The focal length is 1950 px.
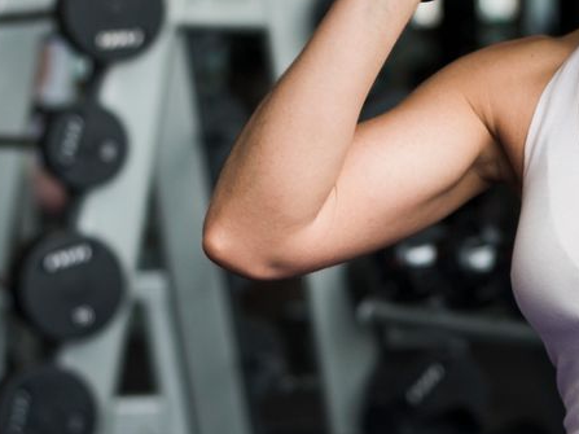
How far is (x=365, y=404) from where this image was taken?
330cm

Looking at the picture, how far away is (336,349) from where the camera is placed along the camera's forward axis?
3293 millimetres

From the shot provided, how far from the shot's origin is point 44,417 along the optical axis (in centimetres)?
319

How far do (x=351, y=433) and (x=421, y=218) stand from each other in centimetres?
196

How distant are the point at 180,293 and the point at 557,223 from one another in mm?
2311

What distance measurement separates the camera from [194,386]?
11.6 ft

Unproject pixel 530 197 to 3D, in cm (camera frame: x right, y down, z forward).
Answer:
(15, -1, 123)

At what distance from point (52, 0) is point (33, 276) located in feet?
2.36

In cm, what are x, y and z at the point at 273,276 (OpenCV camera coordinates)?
(-1, 4, 135)

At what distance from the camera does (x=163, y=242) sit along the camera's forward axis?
3.47m

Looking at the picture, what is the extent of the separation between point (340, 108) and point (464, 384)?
2050 millimetres

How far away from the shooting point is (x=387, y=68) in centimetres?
380

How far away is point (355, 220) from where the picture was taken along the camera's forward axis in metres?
1.31

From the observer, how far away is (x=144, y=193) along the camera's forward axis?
3.30 meters

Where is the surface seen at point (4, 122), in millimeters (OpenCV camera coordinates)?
(-530, -177, 3660)

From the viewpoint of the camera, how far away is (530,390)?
6010mm

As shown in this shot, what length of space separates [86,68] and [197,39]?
360 mm
